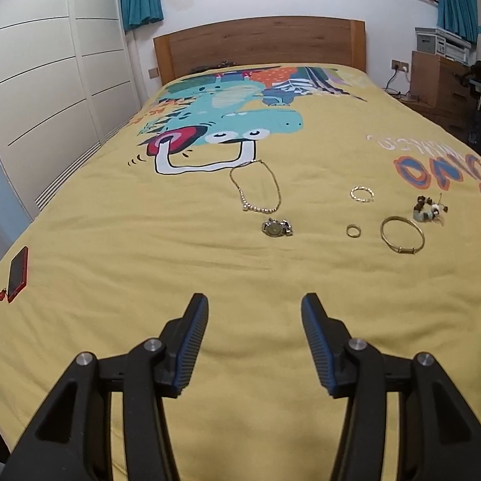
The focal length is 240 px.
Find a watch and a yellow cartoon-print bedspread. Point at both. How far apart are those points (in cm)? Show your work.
Watch: at (277, 228), depth ≈ 32.3 cm
Yellow cartoon-print bedspread: at (141, 245), depth ≈ 32.9 cm
Offset in the image plane ≈ 20.0 cm
Depth offset = 32.9 − 32.3 = 0.6 cm
Total distance = √(offset in the image plane² + depth offset²) = √(20.0² + 0.6²) = 20.0 cm
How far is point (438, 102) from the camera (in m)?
1.144
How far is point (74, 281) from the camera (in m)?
0.292
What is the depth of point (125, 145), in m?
0.702
